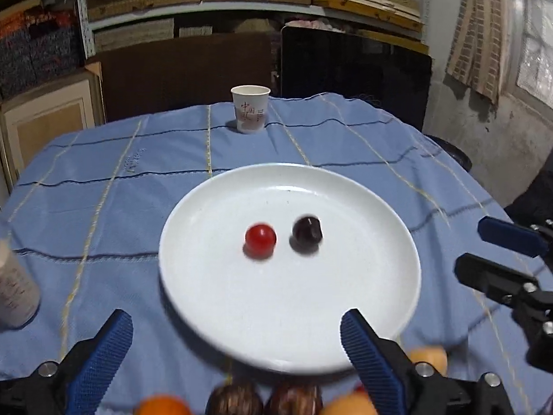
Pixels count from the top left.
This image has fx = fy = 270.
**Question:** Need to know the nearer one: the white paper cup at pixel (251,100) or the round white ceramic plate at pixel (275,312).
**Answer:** The round white ceramic plate.

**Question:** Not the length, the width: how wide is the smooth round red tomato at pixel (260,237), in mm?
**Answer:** 30 mm.

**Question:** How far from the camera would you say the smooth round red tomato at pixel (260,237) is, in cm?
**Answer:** 25.9 cm.

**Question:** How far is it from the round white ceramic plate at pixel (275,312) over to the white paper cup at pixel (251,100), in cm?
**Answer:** 37.6 cm.

